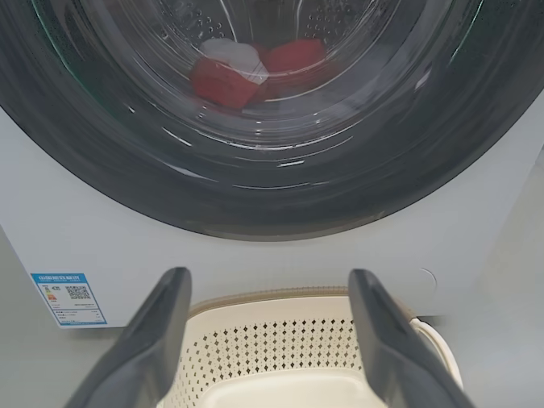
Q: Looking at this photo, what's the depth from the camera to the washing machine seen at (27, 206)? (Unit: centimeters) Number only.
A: 41.2
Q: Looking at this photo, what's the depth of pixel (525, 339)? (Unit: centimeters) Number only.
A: 57.5
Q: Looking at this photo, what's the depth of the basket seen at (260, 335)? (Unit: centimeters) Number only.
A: 47.5
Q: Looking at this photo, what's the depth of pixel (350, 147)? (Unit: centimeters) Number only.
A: 37.0
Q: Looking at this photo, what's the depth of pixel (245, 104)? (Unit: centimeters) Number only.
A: 42.2
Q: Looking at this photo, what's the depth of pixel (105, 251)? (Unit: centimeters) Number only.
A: 45.7
